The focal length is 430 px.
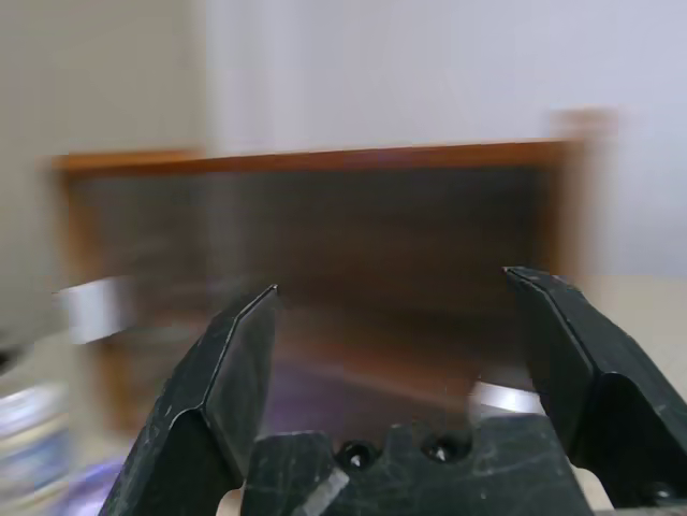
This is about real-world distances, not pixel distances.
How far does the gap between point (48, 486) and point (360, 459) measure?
1.211 ft

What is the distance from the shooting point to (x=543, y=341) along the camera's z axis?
83 millimetres

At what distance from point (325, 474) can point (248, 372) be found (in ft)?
0.098

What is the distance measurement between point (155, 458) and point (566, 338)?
70 mm

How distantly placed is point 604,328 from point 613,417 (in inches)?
0.63

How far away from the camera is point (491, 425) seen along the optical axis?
63 mm

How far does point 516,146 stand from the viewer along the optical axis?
18.4 cm

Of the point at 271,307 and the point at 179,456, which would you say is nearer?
the point at 179,456

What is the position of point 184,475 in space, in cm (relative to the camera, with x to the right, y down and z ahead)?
(-2.4, 3.3, 6.4)

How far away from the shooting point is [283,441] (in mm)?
64

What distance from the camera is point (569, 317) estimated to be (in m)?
0.077

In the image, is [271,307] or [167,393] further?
[271,307]

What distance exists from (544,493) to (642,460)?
19mm

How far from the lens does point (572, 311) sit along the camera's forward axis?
79mm

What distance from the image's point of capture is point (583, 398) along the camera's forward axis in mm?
69

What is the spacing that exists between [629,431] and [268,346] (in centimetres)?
7.0

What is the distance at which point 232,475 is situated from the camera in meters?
0.074

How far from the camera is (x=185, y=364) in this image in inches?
2.95

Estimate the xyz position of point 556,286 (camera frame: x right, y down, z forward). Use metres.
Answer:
(0.045, 0.006, 0.087)

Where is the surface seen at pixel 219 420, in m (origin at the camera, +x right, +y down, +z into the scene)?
(-0.020, 0.027, 0.070)
